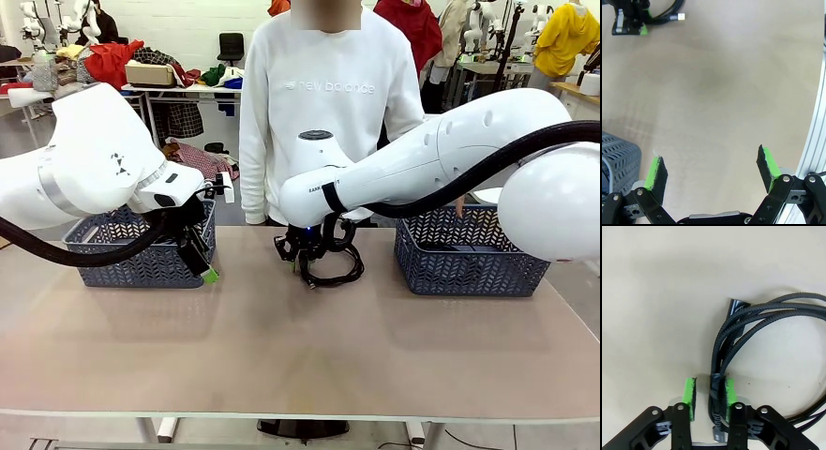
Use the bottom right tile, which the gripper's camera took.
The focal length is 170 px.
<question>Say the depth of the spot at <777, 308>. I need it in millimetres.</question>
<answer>126</answer>
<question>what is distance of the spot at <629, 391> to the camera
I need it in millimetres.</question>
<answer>177</answer>
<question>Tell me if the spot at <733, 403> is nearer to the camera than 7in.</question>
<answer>yes</answer>
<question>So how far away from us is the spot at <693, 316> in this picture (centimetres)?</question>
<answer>15.3</answer>
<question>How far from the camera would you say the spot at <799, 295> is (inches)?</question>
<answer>5.0</answer>
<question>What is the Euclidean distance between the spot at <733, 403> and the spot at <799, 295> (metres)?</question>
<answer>0.101</answer>
